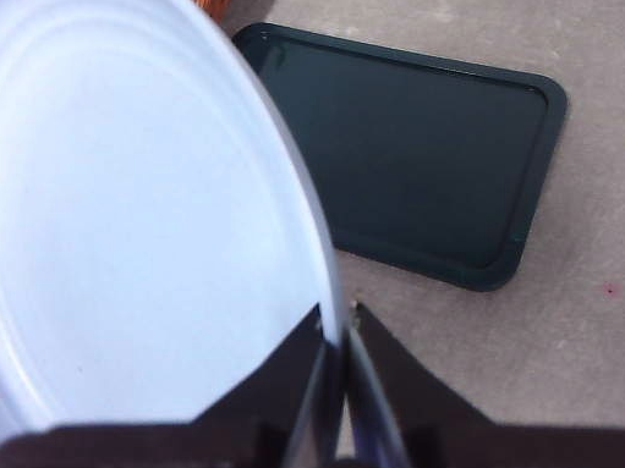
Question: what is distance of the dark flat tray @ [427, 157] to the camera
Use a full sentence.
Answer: The camera sees the dark flat tray @ [427, 157] at a depth of 38.2 centimeters.

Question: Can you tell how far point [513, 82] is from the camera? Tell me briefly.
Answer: Point [513, 82] is at a depth of 38.6 centimeters.

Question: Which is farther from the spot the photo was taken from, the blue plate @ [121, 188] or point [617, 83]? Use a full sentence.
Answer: Checking the blue plate @ [121, 188] against point [617, 83], the farther from the camera turns out to be point [617, 83].

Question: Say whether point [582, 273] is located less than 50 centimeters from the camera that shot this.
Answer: yep

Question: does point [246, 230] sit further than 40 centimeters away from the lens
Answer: nope

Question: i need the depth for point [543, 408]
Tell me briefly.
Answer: Measured from the camera, point [543, 408] is 31.2 centimeters away.

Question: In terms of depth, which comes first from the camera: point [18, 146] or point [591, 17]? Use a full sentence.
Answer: The nearer to the camera, of point [18, 146] and point [591, 17], is point [18, 146].

